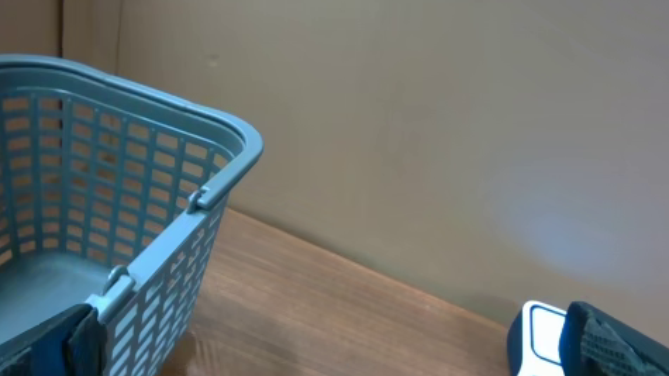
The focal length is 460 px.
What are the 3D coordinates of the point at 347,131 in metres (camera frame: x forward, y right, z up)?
(0.724, 0.020, 0.090)

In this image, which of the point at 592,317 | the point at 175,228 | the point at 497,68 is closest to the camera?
the point at 592,317

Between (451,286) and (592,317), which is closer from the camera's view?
(592,317)

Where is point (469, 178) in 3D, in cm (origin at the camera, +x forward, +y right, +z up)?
(69.3, 20.5, 1.5)

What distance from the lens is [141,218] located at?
21.64 inches

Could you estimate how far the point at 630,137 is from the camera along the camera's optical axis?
600 mm

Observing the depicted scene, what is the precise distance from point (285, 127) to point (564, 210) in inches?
17.59

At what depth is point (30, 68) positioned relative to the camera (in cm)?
50.3

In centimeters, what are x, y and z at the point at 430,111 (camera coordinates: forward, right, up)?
(67.1, 14.1, 11.3)

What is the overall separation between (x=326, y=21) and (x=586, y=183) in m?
0.440

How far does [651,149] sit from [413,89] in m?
0.325

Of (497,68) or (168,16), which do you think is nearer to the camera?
(497,68)

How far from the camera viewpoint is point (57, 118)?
0.532m

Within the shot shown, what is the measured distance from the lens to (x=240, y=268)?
27.89 inches

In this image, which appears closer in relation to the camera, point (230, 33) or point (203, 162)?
point (203, 162)

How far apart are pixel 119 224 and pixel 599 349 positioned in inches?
22.38

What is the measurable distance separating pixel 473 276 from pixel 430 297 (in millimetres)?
80

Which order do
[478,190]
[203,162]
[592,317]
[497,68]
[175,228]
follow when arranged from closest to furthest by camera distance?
[592,317] < [175,228] < [203,162] < [497,68] < [478,190]

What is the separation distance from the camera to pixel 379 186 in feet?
2.442

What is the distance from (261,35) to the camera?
704 mm

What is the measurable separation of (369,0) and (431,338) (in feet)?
1.637

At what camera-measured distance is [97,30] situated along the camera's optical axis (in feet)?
2.530

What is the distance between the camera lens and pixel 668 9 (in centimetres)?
53.0
